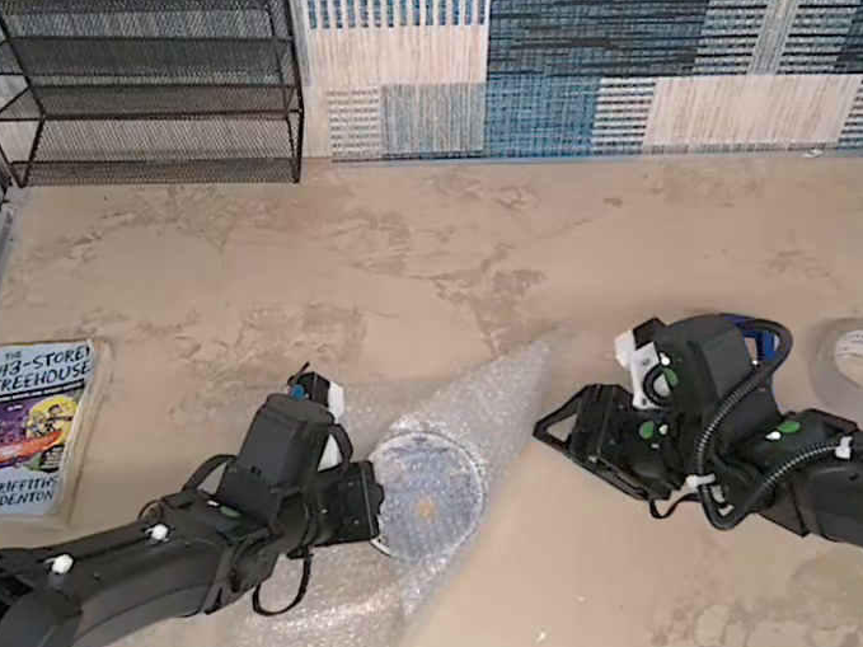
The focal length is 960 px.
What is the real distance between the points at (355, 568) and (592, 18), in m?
0.661
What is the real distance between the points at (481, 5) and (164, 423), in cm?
57.8
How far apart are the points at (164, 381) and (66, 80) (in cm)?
39.6
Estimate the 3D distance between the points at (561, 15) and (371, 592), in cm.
66.5
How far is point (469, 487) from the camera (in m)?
0.886
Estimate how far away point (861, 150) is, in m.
1.270
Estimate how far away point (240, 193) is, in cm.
121.7
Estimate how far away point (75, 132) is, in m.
1.207
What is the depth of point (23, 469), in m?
0.943
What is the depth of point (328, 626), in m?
0.863
